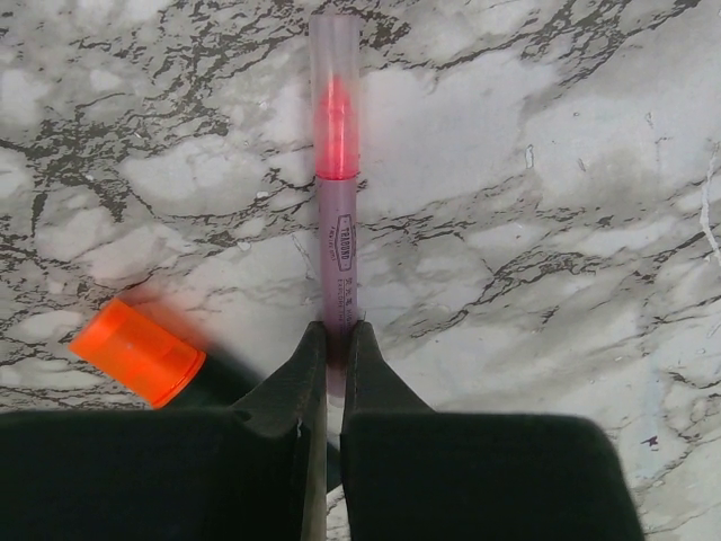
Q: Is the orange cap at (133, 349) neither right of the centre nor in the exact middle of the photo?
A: Yes
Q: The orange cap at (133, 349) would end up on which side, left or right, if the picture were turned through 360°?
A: Left
